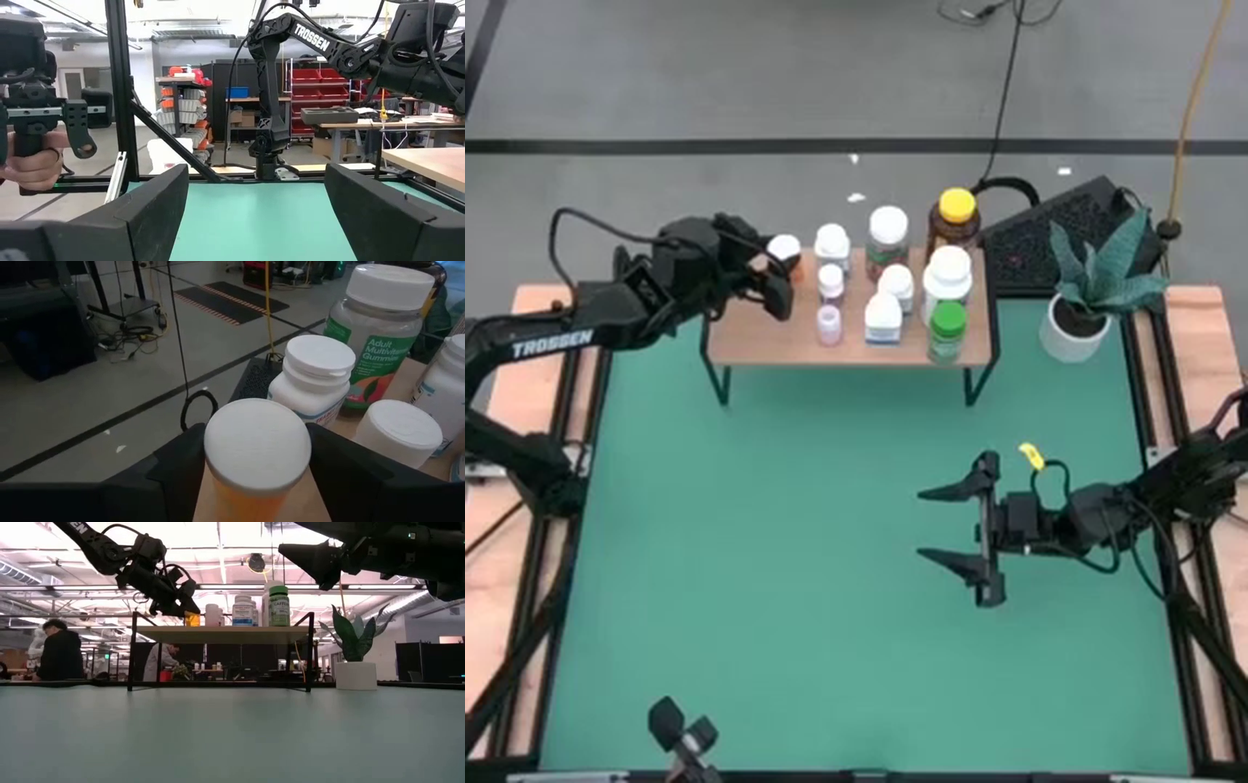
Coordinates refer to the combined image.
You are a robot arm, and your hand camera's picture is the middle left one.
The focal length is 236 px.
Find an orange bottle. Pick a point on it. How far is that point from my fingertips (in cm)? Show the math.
Where the fingertips would meet: at (256, 435), depth ≈ 11.0 cm
Orange bottle: at (255, 460), depth ≈ 8.8 cm
Forward = object depth − fingertip depth = 8.8 − 11.0 = -2.2 cm
Right of the fingertips ≈ -0.2 cm
Down from the fingertips ≈ 0.6 cm
Total distance = √(forward² + right² + down²) = √((-2.2)² + (-0.2)² + 0.6²) = 2.3 cm
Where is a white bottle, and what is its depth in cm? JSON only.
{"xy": [318, 373], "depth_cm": 12.5}
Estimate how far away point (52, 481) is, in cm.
117.8
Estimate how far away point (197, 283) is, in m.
3.754
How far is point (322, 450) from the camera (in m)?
0.087
